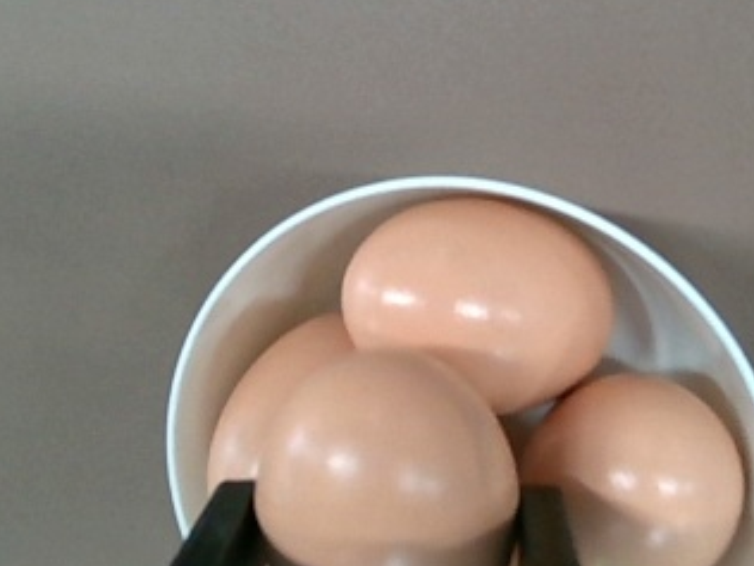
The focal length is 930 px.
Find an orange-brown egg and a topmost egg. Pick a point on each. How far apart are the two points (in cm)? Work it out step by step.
Orange-brown egg: at (643, 459), depth ≈ 16.1 cm
Topmost egg: at (473, 280), depth ≈ 16.1 cm
Difference across the image ≈ 4.3 cm
Depth difference = 16.1 − 16.1 = 0.0 cm
Total distance = √(difference across the image² + depth difference²) = √(4.3² + 0.0²) = 4.3 cm
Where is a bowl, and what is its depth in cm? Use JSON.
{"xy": [287, 278], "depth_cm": 18.8}
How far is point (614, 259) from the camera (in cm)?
17.7
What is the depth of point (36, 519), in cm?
25.5
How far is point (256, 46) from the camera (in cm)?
22.0
